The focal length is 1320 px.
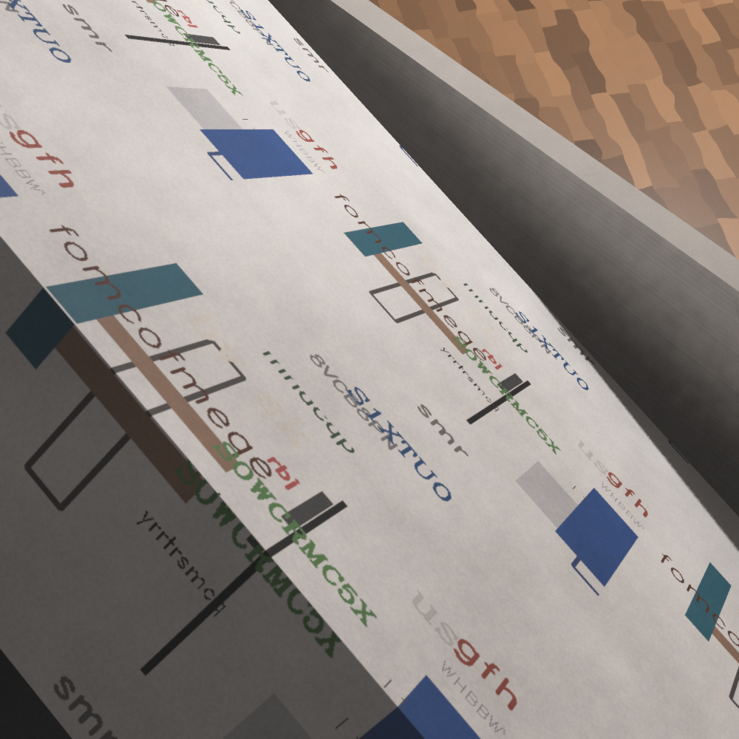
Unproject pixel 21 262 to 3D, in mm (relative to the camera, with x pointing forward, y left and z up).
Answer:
(208, 55, 17)

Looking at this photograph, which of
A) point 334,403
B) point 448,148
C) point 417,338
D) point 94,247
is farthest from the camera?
point 448,148

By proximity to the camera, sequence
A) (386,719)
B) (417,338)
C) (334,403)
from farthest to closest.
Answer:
1. (417,338)
2. (334,403)
3. (386,719)

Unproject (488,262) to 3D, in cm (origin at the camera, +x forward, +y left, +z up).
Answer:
(38.1, -3.4, 3.1)

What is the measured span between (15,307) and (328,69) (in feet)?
0.702

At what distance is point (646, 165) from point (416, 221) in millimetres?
227

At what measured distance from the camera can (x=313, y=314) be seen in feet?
0.890

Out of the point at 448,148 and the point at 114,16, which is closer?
the point at 114,16

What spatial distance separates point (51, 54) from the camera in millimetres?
269

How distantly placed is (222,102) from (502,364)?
0.094 metres

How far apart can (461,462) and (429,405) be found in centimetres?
1.6

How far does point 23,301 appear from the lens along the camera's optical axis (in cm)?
20.9

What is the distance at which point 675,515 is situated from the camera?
34.3 cm

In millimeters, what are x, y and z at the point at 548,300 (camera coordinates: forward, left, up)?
(438, -59, 23)

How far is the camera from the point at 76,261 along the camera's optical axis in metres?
0.220

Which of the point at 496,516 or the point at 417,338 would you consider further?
the point at 417,338

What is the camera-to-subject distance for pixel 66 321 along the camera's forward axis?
207mm

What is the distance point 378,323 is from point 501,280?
3.70 inches

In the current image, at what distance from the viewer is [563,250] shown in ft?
1.362

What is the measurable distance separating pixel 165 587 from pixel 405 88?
25.9 cm

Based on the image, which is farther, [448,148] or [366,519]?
[448,148]

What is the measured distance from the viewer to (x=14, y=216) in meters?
0.216

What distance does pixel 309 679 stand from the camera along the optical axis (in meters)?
0.201
